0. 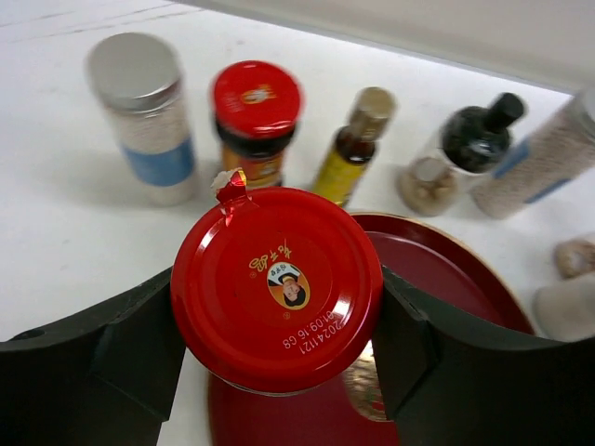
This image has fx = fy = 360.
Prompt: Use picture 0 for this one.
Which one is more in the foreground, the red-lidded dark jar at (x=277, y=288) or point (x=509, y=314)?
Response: The red-lidded dark jar at (x=277, y=288).

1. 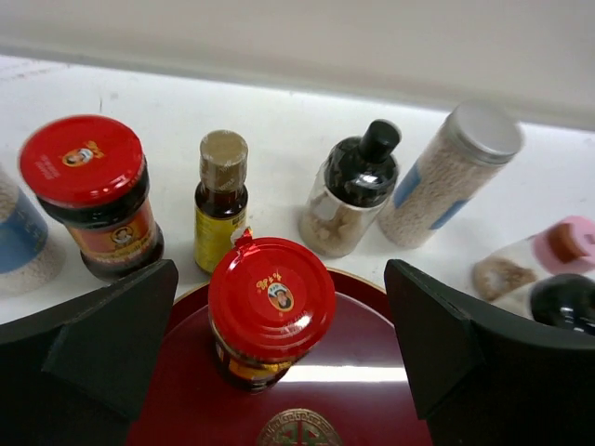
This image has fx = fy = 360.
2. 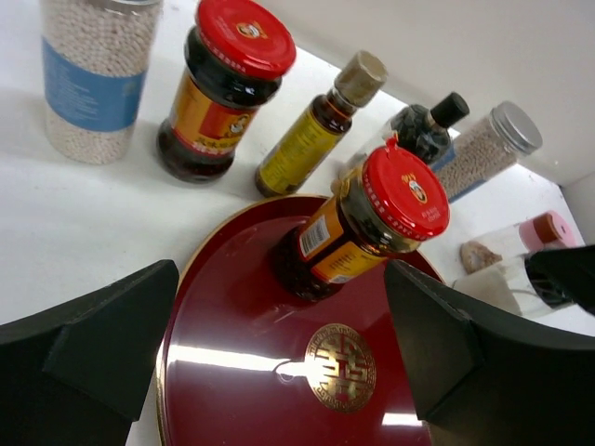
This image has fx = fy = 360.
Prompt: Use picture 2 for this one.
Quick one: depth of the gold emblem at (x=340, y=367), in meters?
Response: About 0.297 m.

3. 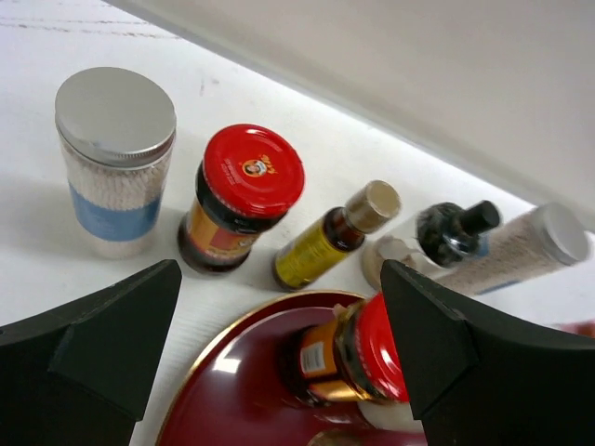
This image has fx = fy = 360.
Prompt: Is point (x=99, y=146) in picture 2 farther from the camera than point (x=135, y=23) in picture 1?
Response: No.

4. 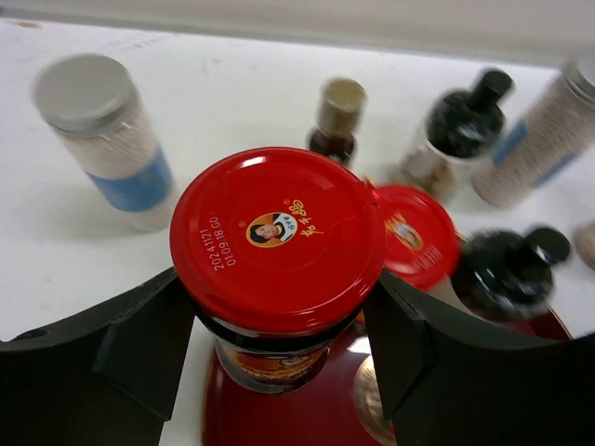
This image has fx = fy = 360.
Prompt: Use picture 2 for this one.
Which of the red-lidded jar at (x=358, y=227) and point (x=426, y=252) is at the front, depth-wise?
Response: The red-lidded jar at (x=358, y=227).

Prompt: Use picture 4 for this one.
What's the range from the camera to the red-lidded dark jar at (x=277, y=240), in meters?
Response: About 0.104 m.

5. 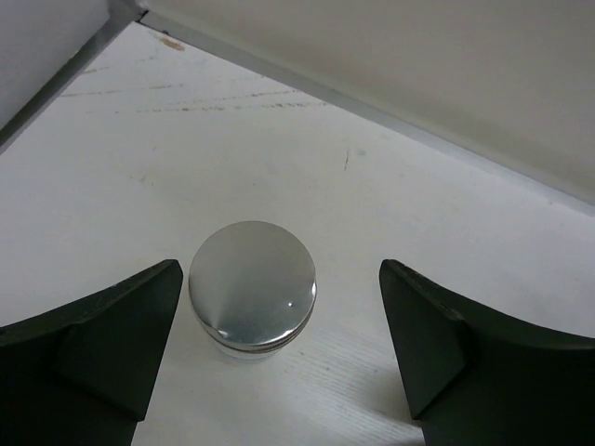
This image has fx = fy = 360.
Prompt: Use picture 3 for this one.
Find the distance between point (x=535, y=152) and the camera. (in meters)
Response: About 0.543 m.

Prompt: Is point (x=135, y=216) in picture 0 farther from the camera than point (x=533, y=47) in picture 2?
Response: No.

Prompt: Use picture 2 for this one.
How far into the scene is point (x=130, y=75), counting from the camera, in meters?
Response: About 0.216 m.

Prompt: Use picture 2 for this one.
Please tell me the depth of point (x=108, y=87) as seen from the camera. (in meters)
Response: About 0.215 m.

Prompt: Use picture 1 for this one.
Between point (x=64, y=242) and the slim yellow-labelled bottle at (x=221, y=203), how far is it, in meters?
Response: About 0.176 m.

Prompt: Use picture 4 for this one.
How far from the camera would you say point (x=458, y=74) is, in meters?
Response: About 0.463 m.

